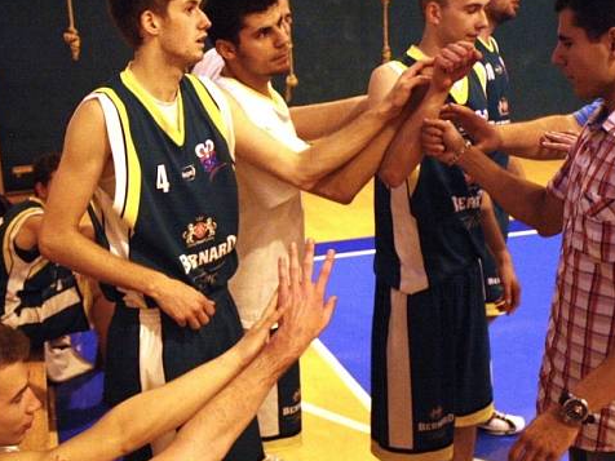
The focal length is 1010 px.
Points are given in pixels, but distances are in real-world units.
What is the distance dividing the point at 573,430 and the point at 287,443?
4.87ft

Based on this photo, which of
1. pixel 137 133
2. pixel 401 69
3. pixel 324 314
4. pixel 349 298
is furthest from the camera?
pixel 349 298

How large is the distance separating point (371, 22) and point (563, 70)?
7509 millimetres

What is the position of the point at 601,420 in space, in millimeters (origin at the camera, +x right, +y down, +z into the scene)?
(665, 430, 2260)

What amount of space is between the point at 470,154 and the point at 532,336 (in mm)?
2785

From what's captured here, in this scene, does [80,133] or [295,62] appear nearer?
[80,133]

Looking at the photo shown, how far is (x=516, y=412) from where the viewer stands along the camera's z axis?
4.48 m

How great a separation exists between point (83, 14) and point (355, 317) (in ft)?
15.5

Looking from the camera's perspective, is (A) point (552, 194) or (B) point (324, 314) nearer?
(B) point (324, 314)

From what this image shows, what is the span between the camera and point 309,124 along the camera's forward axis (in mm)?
3786

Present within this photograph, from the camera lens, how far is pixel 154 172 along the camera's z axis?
265cm

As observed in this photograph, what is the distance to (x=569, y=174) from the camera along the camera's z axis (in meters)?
2.50

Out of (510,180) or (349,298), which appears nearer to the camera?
(510,180)

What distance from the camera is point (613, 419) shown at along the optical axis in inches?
88.3

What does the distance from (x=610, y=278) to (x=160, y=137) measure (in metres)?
1.21

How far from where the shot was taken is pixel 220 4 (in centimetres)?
322

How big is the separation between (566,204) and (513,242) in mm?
4673

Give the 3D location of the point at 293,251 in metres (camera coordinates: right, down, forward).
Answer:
(-0.03, 0.05, 2.29)

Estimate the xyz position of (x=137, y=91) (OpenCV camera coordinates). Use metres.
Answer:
(-0.46, -0.37, 2.71)

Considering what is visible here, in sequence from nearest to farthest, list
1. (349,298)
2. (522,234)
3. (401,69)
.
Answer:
(401,69)
(349,298)
(522,234)

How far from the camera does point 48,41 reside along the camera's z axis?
9.06 m

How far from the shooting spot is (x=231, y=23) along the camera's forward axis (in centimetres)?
319

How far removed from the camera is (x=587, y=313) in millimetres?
2320
